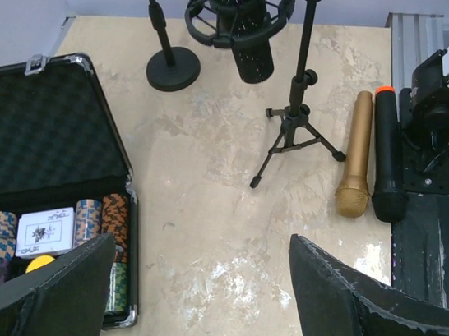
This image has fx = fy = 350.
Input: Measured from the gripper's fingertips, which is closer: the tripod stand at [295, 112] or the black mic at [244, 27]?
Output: The black mic.
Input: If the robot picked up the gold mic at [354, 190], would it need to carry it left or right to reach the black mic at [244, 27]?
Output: Left.
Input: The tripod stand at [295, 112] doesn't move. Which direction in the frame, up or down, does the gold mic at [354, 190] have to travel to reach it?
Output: Up.
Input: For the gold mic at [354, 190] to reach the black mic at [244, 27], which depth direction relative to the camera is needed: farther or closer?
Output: Closer.
